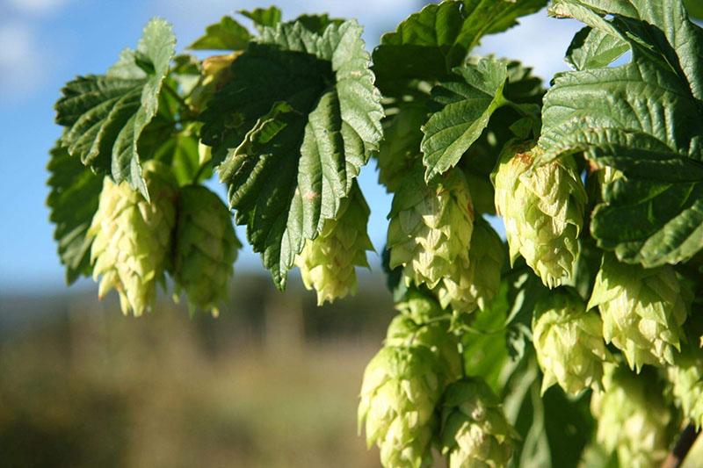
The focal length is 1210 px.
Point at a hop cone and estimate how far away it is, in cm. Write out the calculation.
Position in the image: (134, 238)
Opposite edges: (123, 312), (146, 162)
Span in the image = √((146 - 123)² + (312 - 162)²) = 152 px
Real span ≈ 4.8 cm
Depth = focal length × real span / span in the image = 1210 × 4.8 / 152 = 38.2 cm
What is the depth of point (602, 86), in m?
0.32
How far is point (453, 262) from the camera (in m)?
0.34
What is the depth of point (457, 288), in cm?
35.0
